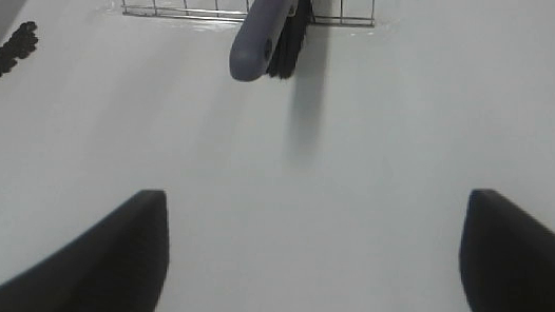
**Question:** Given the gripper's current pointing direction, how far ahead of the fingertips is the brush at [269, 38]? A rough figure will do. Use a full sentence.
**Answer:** To be level with the brush at [269, 38], the gripper must still advance 29cm.

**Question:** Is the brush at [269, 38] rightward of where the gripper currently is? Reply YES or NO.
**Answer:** NO

